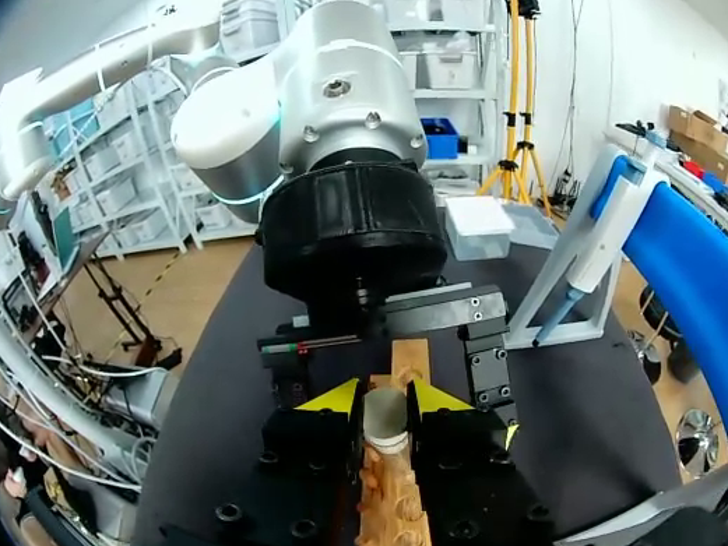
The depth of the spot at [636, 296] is 120 cm.
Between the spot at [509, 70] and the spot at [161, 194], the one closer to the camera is the spot at [509, 70].
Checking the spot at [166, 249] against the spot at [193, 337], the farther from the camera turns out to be the spot at [166, 249].
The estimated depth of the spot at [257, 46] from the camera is 131 cm.
